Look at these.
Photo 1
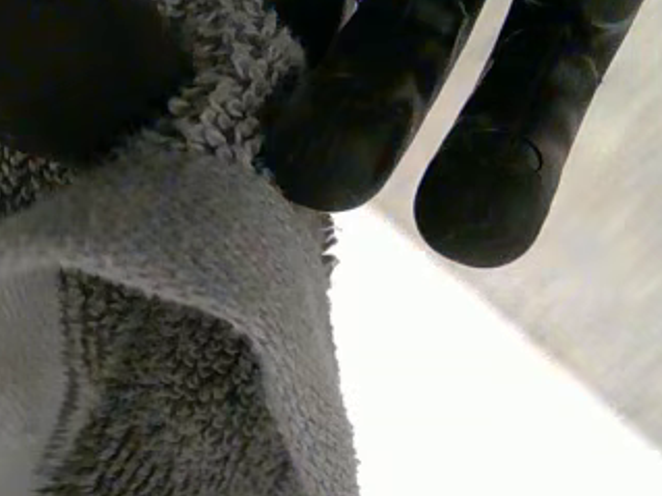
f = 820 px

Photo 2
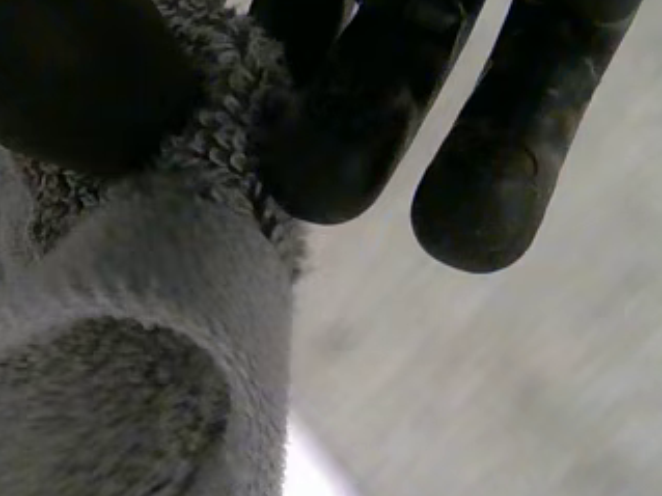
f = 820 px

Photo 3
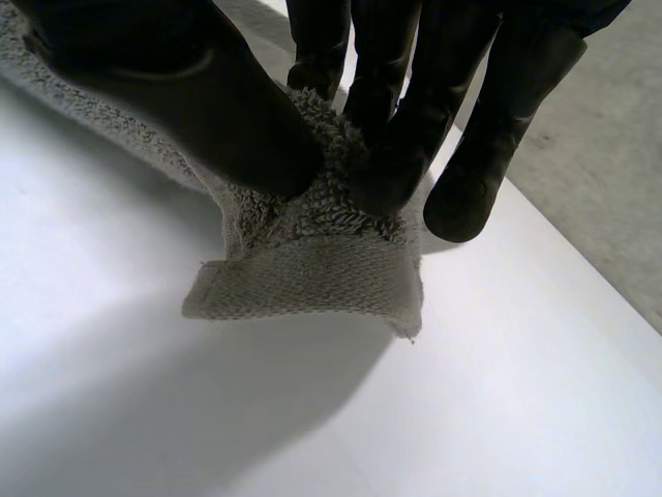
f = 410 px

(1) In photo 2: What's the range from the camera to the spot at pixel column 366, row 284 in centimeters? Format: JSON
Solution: {"result_cm": 62.4}
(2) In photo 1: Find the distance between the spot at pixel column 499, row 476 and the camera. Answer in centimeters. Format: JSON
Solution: {"result_cm": 52.2}
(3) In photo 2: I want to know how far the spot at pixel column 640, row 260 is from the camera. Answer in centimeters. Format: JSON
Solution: {"result_cm": 55.6}
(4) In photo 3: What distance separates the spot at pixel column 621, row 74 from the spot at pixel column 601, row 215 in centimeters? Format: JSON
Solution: {"result_cm": 18.4}
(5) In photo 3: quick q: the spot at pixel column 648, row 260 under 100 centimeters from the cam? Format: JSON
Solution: {"result": true}
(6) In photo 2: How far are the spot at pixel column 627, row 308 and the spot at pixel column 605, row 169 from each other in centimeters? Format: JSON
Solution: {"result_cm": 9.2}
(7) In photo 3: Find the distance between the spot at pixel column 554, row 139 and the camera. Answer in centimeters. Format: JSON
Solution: {"result_cm": 58.3}
